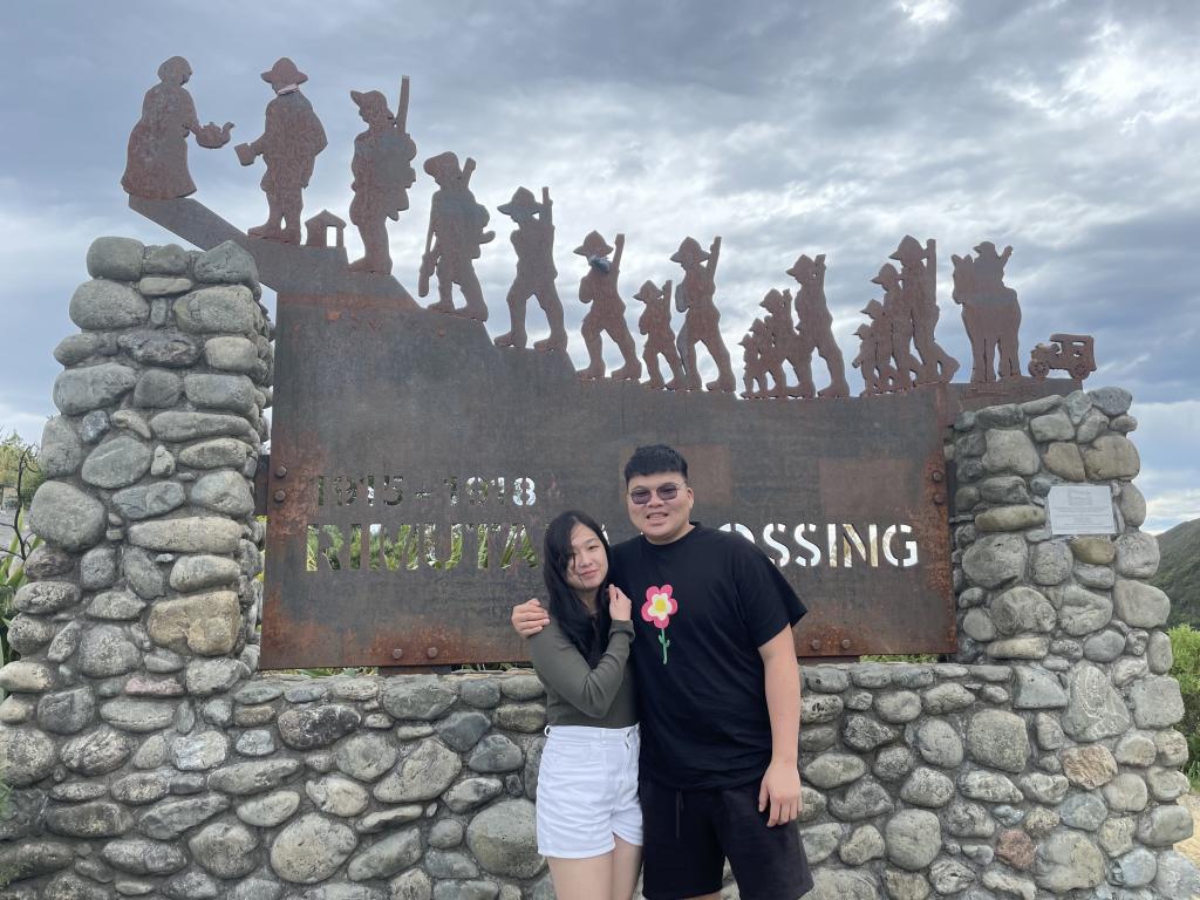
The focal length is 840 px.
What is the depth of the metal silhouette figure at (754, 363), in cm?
400.8
